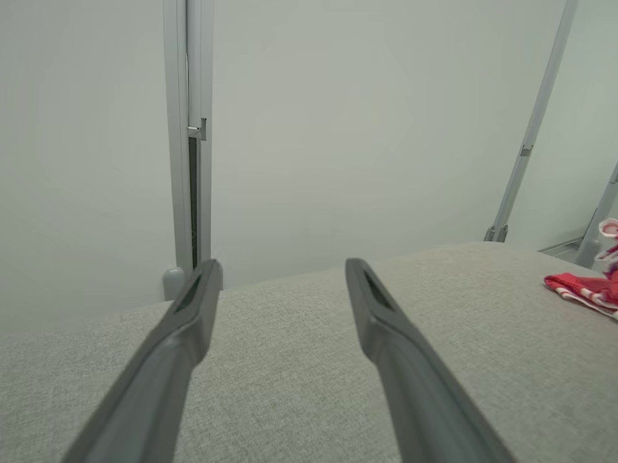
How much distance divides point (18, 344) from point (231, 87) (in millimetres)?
454

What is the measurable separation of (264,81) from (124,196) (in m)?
0.302

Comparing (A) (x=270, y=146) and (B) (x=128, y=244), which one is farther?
(A) (x=270, y=146)

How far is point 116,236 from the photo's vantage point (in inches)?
19.85

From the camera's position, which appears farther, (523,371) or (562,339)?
(562,339)

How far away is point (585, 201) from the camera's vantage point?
55.90 inches

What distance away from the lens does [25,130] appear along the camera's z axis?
1.298 feet

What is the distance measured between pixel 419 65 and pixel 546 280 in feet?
1.770

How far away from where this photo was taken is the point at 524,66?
896 millimetres

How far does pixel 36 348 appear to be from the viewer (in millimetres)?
201

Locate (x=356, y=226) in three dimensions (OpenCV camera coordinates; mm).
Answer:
(115, -13, 788)

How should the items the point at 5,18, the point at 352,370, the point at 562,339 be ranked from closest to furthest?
1. the point at 352,370
2. the point at 562,339
3. the point at 5,18

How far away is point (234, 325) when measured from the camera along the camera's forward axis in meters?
0.244

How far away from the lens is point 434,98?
0.771 metres

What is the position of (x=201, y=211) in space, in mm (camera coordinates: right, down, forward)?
(-196, -36, 571)

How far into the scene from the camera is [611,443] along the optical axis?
6.70 inches

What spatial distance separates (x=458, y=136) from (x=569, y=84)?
489 mm

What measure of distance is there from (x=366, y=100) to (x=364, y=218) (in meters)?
0.270

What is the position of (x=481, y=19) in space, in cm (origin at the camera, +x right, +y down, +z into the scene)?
(39.5, -48.9, 75.5)

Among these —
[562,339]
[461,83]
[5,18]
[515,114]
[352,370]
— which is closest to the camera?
[352,370]

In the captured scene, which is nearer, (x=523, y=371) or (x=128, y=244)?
(x=523, y=371)

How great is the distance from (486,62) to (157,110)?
2.588 ft

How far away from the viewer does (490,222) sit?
3.677ft
